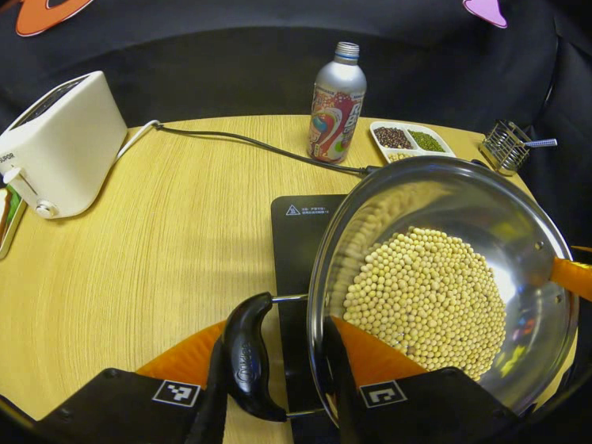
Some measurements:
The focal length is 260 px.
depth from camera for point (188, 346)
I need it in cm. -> 10.0 centimeters
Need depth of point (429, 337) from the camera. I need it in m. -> 0.162 meters
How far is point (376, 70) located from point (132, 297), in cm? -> 53.7 centimeters
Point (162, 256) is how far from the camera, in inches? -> 9.7 inches
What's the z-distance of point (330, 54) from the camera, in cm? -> 33.7 centimeters
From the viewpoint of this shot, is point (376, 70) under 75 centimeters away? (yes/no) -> yes
